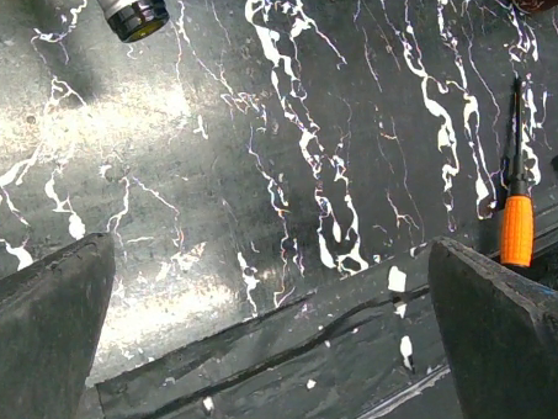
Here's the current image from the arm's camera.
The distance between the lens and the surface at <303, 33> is 15.6 inches.
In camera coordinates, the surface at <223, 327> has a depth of 13.9 inches.
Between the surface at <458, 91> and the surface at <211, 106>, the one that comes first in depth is the surface at <211, 106>.
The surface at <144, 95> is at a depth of 13.1 inches.
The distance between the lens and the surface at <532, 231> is 18.8 inches.
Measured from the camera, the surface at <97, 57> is 12.6 inches away.
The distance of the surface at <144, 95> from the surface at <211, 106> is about 1.8 inches.
